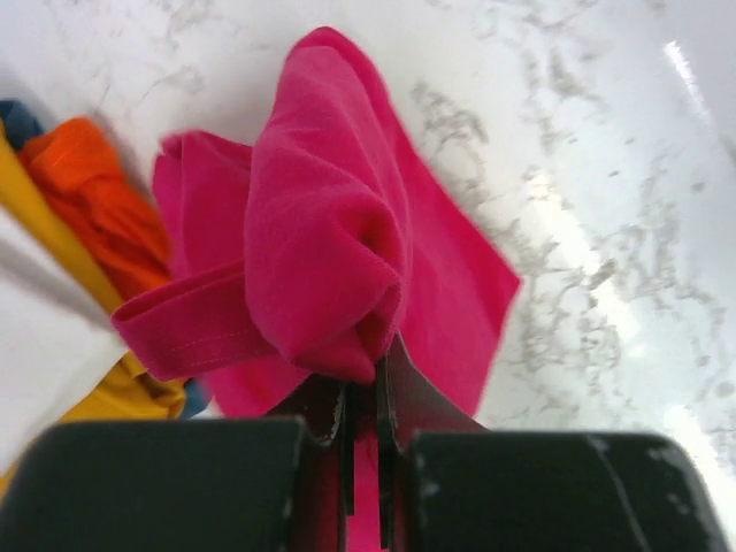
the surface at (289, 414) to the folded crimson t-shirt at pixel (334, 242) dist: 1.4 in.
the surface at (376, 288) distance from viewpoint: 3.7 in.
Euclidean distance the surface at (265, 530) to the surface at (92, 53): 14.3 in.
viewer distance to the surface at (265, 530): 1.2 in.
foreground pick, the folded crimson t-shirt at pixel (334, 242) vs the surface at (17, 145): The folded crimson t-shirt at pixel (334, 242).
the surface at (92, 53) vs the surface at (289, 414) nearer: The surface at (289, 414).
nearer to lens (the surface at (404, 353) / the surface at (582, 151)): The surface at (404, 353).
